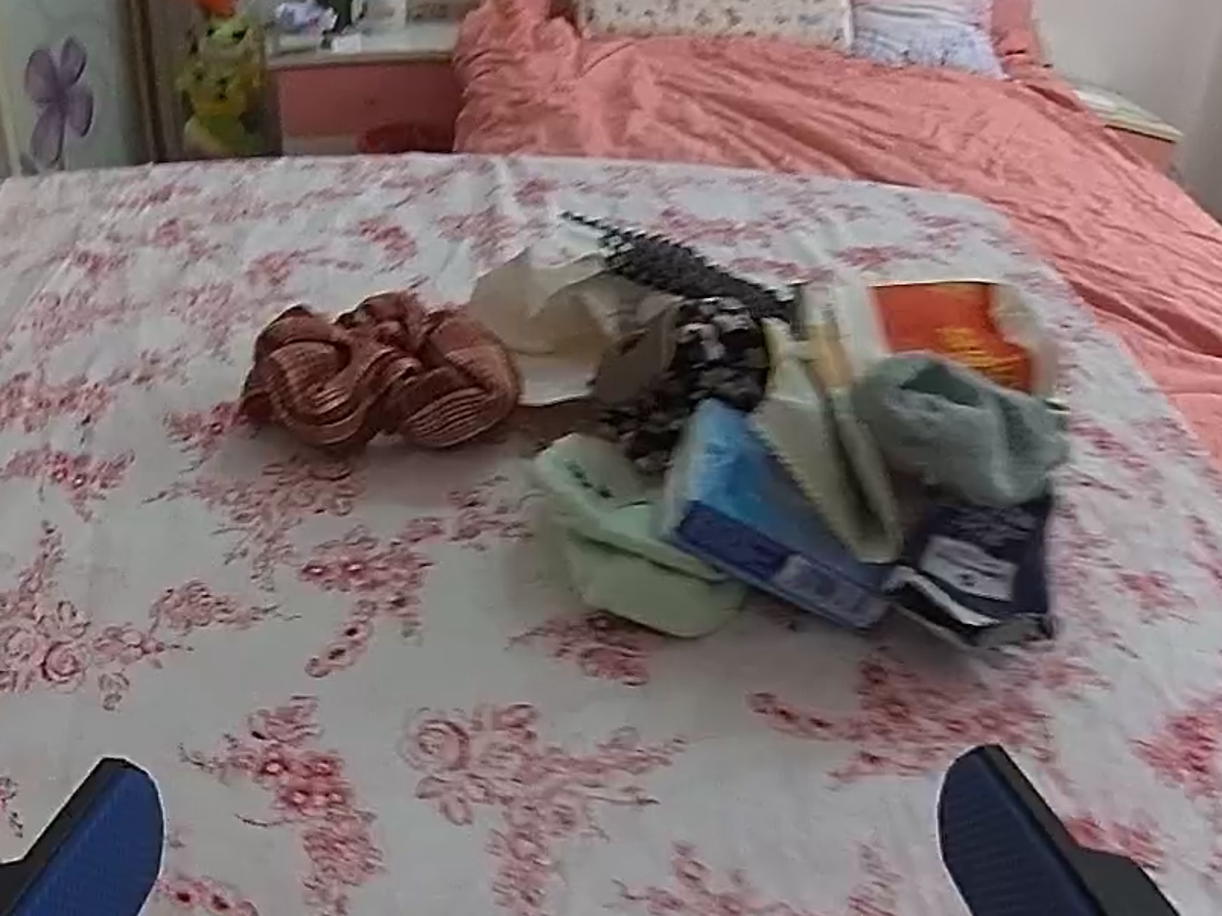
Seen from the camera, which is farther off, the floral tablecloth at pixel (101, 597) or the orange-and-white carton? the orange-and-white carton
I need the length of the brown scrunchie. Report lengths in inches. 3.9 inches
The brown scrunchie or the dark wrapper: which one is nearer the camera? the dark wrapper
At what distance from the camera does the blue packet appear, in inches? 10.2 inches
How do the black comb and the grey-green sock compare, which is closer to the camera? the grey-green sock
